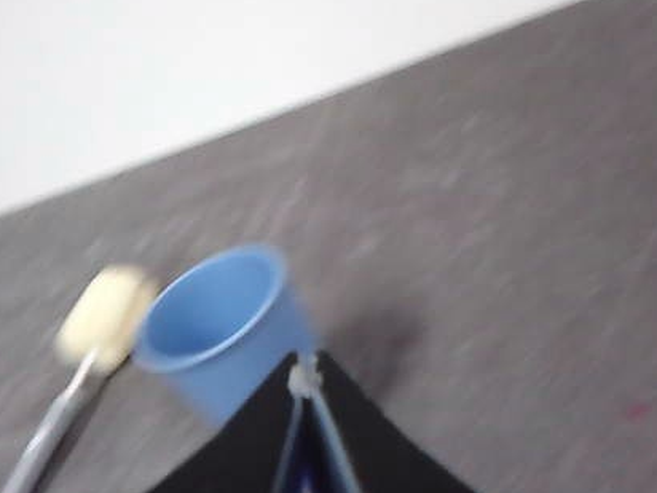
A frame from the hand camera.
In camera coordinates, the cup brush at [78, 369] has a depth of 20.4 in.
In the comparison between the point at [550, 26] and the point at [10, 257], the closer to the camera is the point at [550, 26].
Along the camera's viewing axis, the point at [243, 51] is 31.6 in out.
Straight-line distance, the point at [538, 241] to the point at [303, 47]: 17.1 in.
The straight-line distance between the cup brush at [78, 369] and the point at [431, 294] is 10.2 in.
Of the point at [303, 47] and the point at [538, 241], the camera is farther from the point at [303, 47].
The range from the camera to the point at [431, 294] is 17.8 in.
